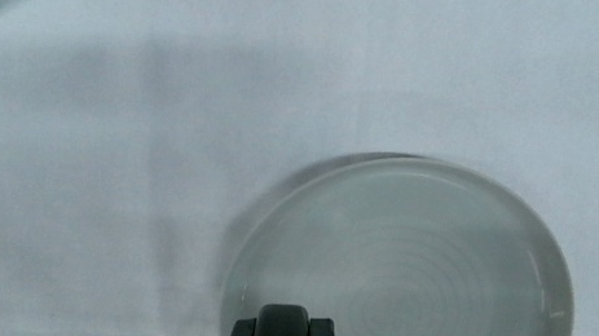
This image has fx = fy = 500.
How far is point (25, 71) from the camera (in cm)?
24.8
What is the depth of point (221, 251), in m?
0.27
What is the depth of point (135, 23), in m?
0.24
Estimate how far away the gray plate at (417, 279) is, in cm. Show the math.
Actual size ≈ 19.0 cm
Opposite edges: (236, 220), (573, 329)
Apparent size = sqrt((573 - 236)^2 + (329 - 220)^2) = 354 px
Distance = focal length * actual size / apparent size = 500 * 19.0 / 354 = 26.8 cm
